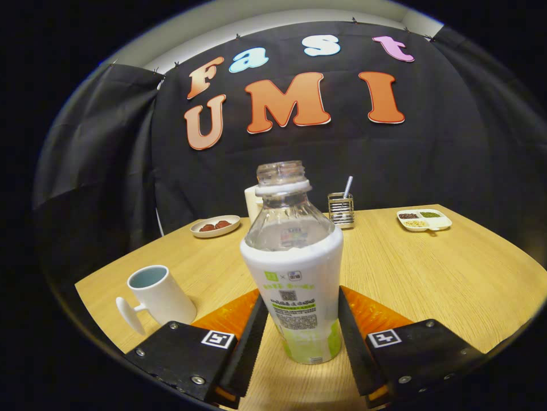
the uncapped bottle at [298, 285] camera range: 89 mm
farther target (the wooden table at [445, 274], the point at [266, 174]): the wooden table at [445, 274]
point-to-point distance the white cup at [156, 294]–the uncapped bottle at [298, 285]: 207 mm
depth reading for the point at [357, 120]: 562 mm
